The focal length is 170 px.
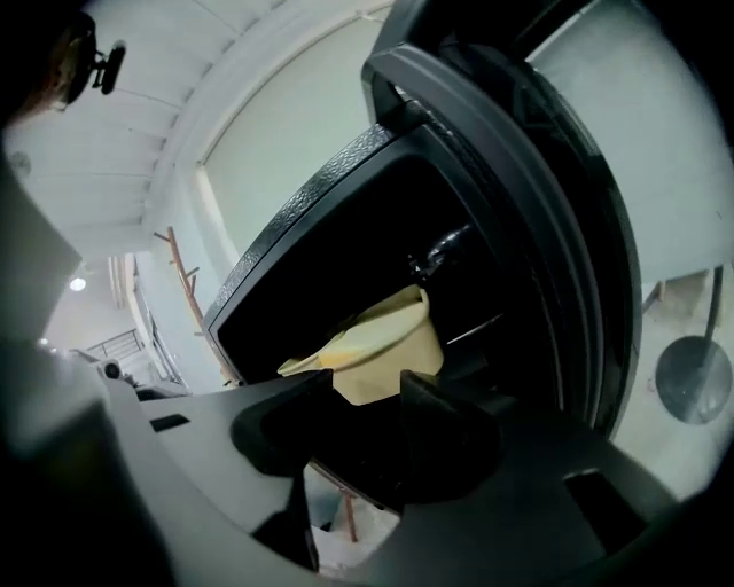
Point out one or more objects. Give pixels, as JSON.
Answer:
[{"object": "yellow container", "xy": [383, 344]}]

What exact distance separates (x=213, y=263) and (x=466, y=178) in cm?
122.6

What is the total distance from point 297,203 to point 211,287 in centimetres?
115.9

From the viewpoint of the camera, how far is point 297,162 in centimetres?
75.4

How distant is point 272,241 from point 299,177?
2.876ft

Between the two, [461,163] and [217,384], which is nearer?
[461,163]

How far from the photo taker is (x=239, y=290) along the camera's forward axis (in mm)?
160

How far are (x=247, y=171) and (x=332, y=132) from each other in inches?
23.75

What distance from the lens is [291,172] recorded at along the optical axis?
774 mm

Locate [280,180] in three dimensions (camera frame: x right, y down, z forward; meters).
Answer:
(-0.482, -0.594, 0.798)

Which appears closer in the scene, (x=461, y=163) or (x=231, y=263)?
(x=461, y=163)

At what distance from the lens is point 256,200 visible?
2.819ft

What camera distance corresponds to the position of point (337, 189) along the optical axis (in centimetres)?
11.0

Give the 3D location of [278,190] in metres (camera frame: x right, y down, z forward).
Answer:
(-0.497, -0.539, 0.815)

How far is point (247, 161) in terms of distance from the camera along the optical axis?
818mm

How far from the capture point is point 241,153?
2.673 ft

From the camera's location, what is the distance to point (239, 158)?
0.83 metres

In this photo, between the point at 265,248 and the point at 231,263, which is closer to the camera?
the point at 265,248
